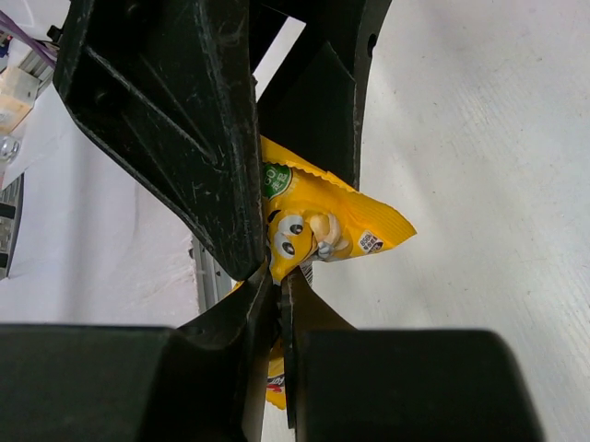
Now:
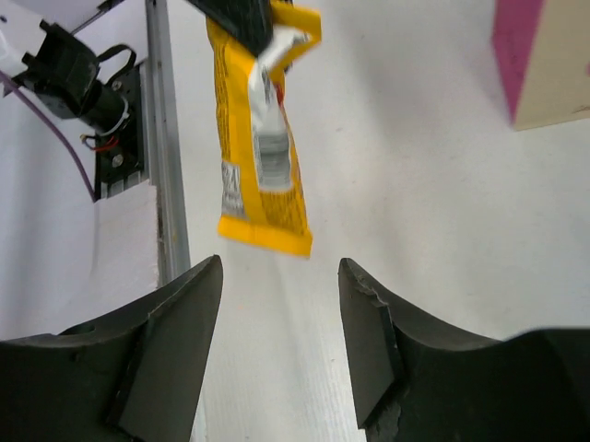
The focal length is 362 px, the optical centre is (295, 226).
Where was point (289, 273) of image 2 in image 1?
hidden
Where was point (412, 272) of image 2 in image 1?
[474, 185]
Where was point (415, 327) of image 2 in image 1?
on the gripper
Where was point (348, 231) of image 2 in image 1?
[390, 150]
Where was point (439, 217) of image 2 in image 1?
[507, 113]
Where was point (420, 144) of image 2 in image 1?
[477, 29]
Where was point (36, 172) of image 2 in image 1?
[87, 150]
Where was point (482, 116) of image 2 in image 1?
out of view
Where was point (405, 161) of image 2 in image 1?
[458, 55]
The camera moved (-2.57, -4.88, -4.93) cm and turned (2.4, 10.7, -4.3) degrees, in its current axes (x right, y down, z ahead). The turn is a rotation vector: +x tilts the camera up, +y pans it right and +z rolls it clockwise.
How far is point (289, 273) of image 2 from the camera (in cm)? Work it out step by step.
In image 1: hidden, so can't triangulate
Depth by eye ≈ 35.5 cm
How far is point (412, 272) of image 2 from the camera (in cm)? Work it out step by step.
In image 1: (474, 185)
Lens distortion: small
Corrected for the turn = (474, 185) rotated by (-2.4, -10.7, 4.3) degrees = (398, 213)
Disparity in y = 213 - 272 = -59 px
Pixels from centre = 213 - 226 = -13 px
Depth = (focal length × move down - pixels from centre × move ahead) / disparity = (362 × (-4.88) - (-13) × (-4.93)) / (-59) = (-1766.56 - 64.09) / (-59) = -1830.65 / (-59) = 31.0 cm
